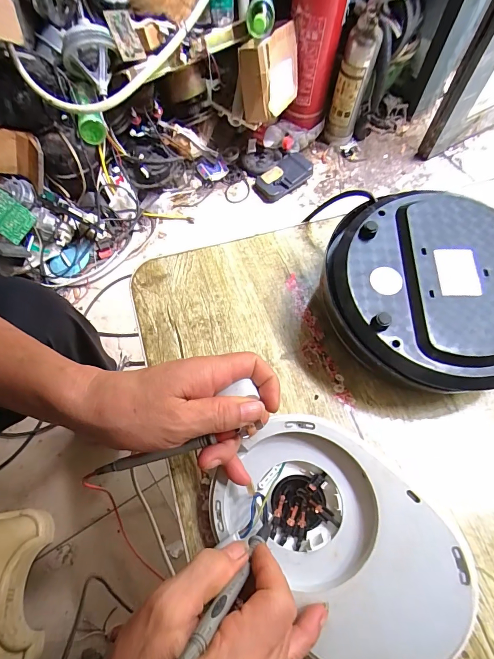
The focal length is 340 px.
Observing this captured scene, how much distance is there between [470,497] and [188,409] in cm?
28.3

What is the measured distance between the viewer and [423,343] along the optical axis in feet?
1.054

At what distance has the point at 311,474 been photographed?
0.287 m

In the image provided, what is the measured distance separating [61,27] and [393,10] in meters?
0.844

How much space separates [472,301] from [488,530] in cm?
20.5

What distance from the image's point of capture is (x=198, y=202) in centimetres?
114.9

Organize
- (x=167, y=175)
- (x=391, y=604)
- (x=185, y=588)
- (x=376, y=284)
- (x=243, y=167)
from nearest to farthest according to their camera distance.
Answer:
(x=185, y=588) → (x=391, y=604) → (x=376, y=284) → (x=167, y=175) → (x=243, y=167)

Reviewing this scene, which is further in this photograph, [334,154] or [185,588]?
[334,154]

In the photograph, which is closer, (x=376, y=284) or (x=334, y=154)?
(x=376, y=284)

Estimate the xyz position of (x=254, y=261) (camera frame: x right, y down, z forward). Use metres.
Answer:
(0.007, -0.079, 0.441)

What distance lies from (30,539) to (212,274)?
0.631 m

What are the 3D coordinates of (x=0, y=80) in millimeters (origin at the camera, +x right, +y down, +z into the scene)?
(-569, -558, 826)

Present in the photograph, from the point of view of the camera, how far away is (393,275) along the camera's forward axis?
0.350 m

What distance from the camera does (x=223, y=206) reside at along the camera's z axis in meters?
1.155

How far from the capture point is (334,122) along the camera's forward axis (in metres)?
1.244

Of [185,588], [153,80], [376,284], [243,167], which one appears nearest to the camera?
[185,588]

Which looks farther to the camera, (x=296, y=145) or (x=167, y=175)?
(x=296, y=145)

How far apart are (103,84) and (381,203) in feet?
2.917

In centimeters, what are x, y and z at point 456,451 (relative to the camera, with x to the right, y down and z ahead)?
(20.3, 12.3, 33.8)

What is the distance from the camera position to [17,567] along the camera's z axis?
0.549 m

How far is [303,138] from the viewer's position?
4.059 feet

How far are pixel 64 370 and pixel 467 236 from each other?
1.263ft

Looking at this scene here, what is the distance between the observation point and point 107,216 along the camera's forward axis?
3.416ft
